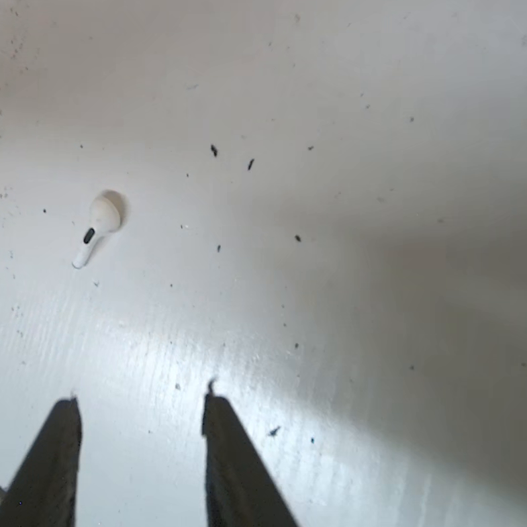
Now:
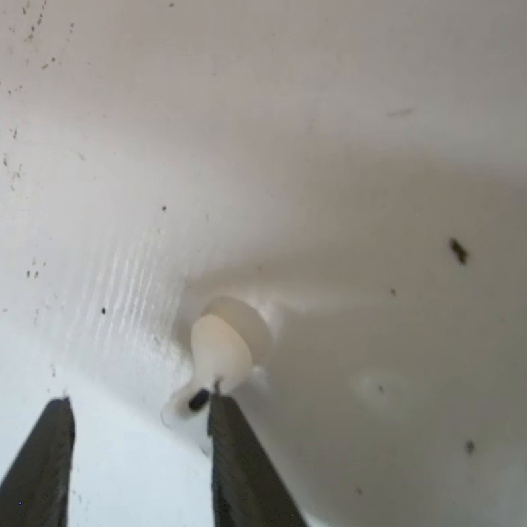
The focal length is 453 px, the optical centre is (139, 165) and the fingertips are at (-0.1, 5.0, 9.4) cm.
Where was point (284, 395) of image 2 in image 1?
[136, 240]
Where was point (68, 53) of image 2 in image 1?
[36, 65]
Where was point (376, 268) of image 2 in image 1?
[180, 164]
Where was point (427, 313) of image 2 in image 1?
[201, 183]
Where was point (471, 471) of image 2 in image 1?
[219, 261]
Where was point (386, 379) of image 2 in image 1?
[185, 221]
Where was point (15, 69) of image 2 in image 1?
[4, 74]
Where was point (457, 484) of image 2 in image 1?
[212, 269]
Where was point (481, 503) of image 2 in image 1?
[223, 278]
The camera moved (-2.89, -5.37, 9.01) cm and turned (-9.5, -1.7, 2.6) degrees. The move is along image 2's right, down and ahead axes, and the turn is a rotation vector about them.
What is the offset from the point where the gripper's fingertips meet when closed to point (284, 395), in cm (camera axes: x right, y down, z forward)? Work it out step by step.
In image 1: (136, 240)
Lens distortion: small
Without the rotation = (136, 240) rotated by (9.5, 1.7, -2.6) degrees = (151, 164)
Parallax in y = 164 - 395 = -231 px
Pixels from centre = 164 - 165 = -1 px
Depth = (focal length * move down - pixels from centre * move ahead) / parallax = (453 * (-5.37) - (-1) * 9.01) / (-231) = (-2432.61 - (-9.01)) / (-231) = -2423.6 / (-231) = 10.5 cm
Right of the camera ≈ 3.4 cm
Down from the camera ≈ 5.0 cm
Offset = (right, down, depth) - fingertips = (3.4, 5.0, 10.5) - (-0.1, 5.0, 9.4) = (3.5, 0.0, 1.1) cm
Would closing now pinch that exact spot? maybe
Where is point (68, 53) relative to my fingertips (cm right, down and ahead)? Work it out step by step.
In image 1: (36, 65)
Lens distortion: small
Without the rotation = (36, 65) rotated by (9.5, 1.7, -2.6) degrees = (39, -12)
Parallax in y = -12 - 53 = -65 px
Pixels from centre = -12 - 165 = -177 px
Depth = (focal length * move down - pixels from centre * move ahead) / parallax = (453 * (-5.37) - (-177) * 9.01) / (-65) = (-2432.61 - (-1594.77)) / (-65) = -837.84 / (-65) = 12.9 cm
Right of the camera ≈ -2.0 cm
Down from the camera ≈ -3.0 cm
Offset = (right, down, depth) - fingertips = (-2.0, -3.0, 12.9) - (-0.1, 5.0, 9.4) = (-1.9, -8.0, 3.5) cm
Would closing now pinch that exact spot? no
